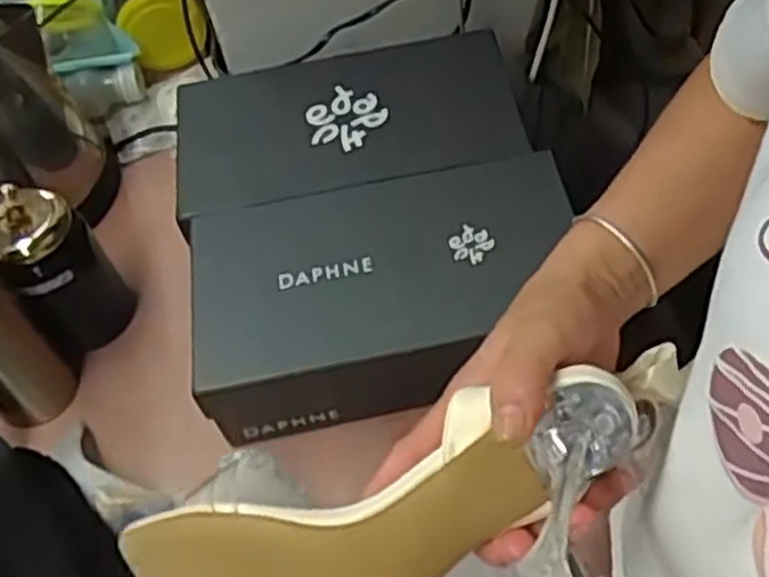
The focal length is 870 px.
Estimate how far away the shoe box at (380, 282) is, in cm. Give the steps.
Endpoints: (191, 292), (572, 217)
Actual size ≈ 30.5 cm
Size in the image = √((572 - 191)² + (292 - 217)²) = 388 px
Distance = focal length × actual size / size in the image = 870 × 30.5 / 388 = 68.4 cm
